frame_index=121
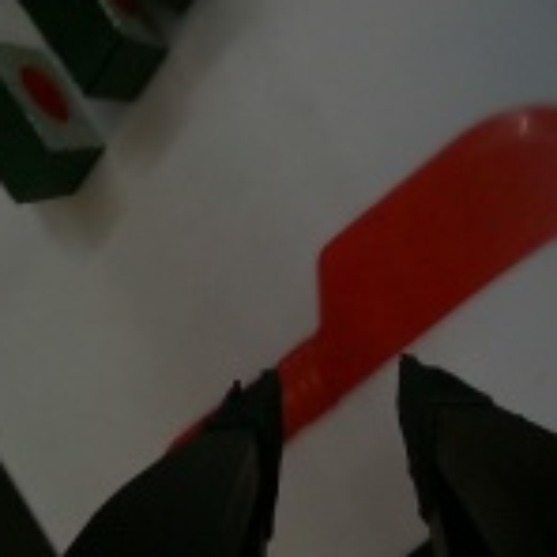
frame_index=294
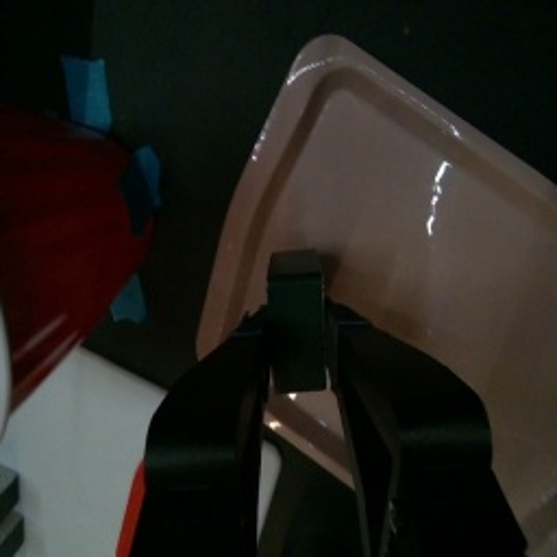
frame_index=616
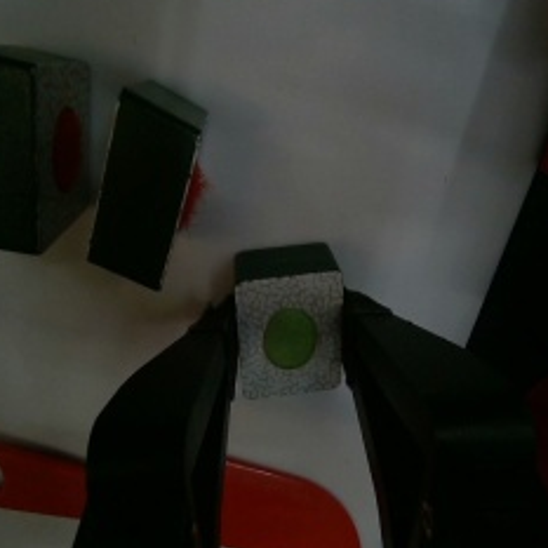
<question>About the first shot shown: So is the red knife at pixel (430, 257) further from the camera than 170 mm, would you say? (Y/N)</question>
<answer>Y</answer>
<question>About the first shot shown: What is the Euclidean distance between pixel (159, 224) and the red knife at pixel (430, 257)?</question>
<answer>107 mm</answer>
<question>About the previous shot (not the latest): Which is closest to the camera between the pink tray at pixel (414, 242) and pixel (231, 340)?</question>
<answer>Pixel (231, 340)</answer>
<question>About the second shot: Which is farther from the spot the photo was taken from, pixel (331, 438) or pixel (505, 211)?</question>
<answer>Pixel (331, 438)</answer>
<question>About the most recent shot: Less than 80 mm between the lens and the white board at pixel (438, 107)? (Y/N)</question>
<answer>N</answer>
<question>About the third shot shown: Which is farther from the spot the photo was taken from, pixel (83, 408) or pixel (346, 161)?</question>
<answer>Pixel (83, 408)</answer>
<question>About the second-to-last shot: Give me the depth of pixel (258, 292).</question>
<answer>182 mm</answer>
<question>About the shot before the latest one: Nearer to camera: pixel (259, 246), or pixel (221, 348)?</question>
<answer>Pixel (221, 348)</answer>
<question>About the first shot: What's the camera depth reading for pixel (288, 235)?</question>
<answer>229 mm</answer>
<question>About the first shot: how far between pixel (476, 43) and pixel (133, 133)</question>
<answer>131 mm</answer>
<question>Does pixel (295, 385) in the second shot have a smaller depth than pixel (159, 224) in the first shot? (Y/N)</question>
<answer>Y</answer>
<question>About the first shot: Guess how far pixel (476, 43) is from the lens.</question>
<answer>206 mm</answer>
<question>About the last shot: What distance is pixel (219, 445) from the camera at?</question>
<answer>110 mm</answer>
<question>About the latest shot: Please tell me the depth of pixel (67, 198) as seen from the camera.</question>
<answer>109 mm</answer>
